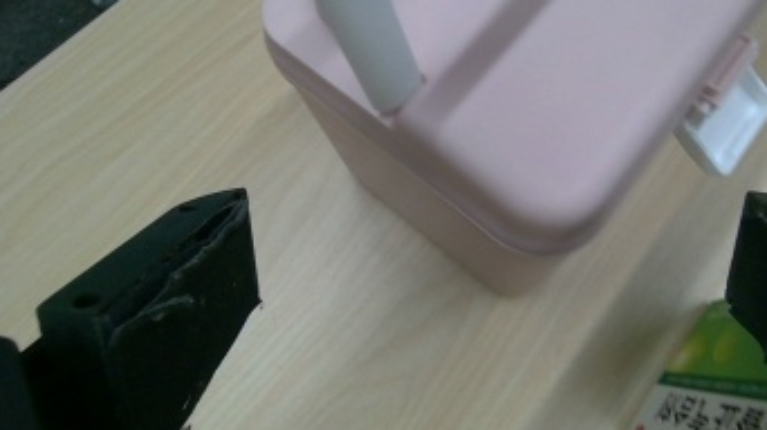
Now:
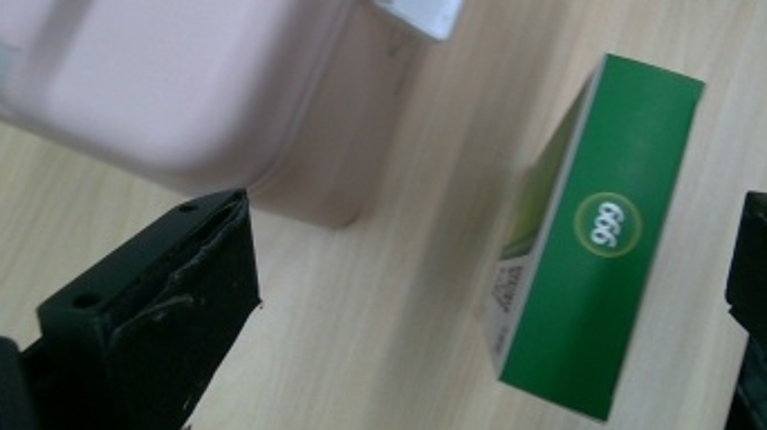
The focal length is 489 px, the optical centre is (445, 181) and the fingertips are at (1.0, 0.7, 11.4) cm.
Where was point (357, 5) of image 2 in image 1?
[676, 125]
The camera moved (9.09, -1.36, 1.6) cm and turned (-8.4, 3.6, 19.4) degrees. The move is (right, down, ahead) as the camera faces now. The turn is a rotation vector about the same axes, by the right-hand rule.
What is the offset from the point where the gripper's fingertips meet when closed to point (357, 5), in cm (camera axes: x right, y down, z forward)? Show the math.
Same point in image 1: (676, 125)
Lens distortion: small
Without the rotation = (676, 125) rotated by (8.4, -3.6, -19.4) degrees = (604, -16)
Disparity in x = 604 - 357 = 247 px
Pixels from centre = 604 - 445 = 159 px
Depth = (focal length · move right - pixels from centre · move ahead) / disparity = (489 · 9.09 - 159 · 1.6) / 247 = (4445.01 - 254.4) / 247 = 4190.61 / 247 = 17.0 cm
Right of the camera = (x - centre x) · depth / focal length = (357 - 445) · 17.0 / 489 = -3.1 cm
Down from the camera = (y - centre y) · depth / focal length = (5 - 181) · 17.0 / 489 = -6.1 cm
Offset = (right, down, depth) - fingertips = (-3.1, -6.1, 17.0) - (1.0, 0.7, 11.4) = (-4.1, -6.8, 5.6) cm
Is that point where the fingertips would close? no
